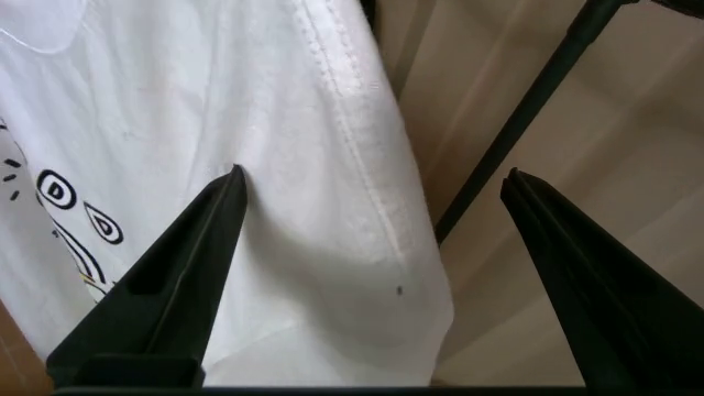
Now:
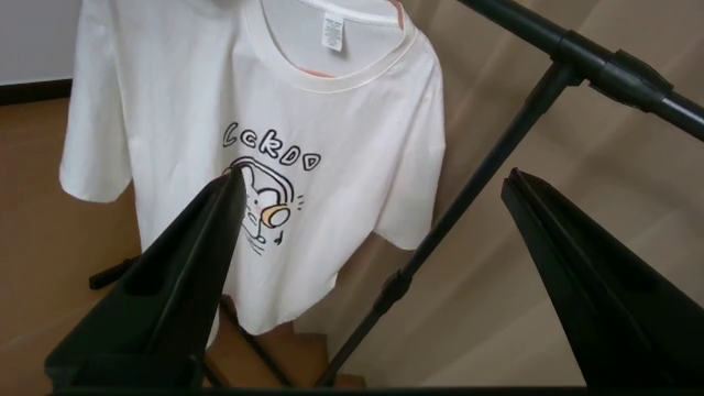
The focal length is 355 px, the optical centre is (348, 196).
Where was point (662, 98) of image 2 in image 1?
out of view
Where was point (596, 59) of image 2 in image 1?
out of view
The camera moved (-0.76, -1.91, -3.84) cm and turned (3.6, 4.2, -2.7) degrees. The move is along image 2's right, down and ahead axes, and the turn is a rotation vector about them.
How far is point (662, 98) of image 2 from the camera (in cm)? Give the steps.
In image 1: out of view, so can't triangulate
Depth: about 34.5 cm
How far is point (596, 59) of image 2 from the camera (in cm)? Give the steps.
In image 1: out of view, so can't triangulate
Depth: about 36.0 cm
